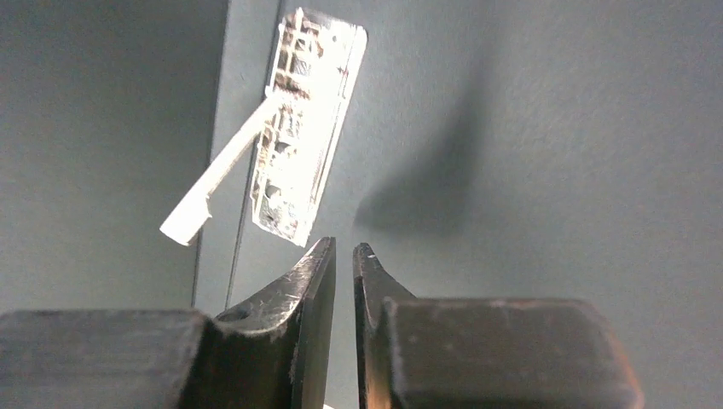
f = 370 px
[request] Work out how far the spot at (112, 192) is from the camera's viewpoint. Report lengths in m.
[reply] 0.203 m
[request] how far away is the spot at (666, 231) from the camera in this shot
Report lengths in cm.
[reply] 13.4 cm
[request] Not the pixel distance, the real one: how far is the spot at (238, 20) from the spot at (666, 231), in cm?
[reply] 18.3 cm
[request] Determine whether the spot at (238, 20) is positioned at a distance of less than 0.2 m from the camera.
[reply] yes
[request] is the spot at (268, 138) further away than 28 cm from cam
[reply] no
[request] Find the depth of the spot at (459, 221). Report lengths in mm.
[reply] 154 mm
